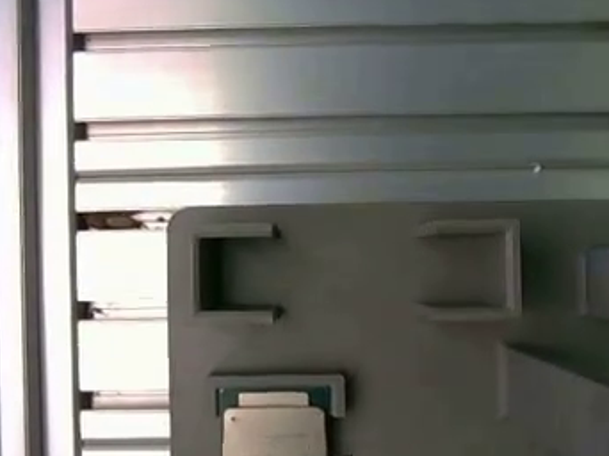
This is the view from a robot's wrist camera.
I need to know: is the point at (410, 4) over 20 in from the camera?
(1) No (2) Yes
(1) No
I need to know: is the point at (351, 79) over 20 in from the camera?
(1) Yes (2) No
(2) No
I need to know: is the point at (202, 24) over 6 in from the camera?
(1) Yes (2) No
(1) Yes
